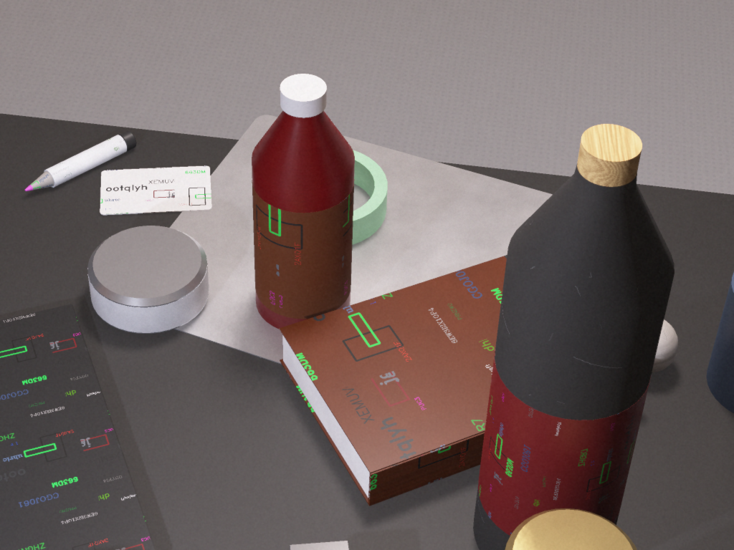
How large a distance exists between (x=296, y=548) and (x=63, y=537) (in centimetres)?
14.7

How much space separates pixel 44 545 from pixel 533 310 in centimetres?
34.9

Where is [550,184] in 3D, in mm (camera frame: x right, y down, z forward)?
(147, -73, 1205)

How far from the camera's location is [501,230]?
116.0 centimetres

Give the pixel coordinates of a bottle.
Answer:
[302, 208]

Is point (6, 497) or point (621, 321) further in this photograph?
point (6, 497)

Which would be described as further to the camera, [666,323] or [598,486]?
[666,323]

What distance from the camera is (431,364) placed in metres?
1.009

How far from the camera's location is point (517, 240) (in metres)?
0.790

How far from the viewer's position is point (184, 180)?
46.93 inches

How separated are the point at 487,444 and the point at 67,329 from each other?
333 mm

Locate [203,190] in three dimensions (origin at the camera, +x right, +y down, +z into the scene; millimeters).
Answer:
(-129, -66, 1184)

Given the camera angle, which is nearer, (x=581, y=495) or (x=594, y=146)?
(x=594, y=146)

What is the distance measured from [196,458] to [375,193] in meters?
0.273

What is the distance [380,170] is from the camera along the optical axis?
3.845 feet

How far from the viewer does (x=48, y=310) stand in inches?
41.96

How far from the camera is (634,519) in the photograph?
0.960m

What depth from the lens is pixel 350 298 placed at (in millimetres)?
1090
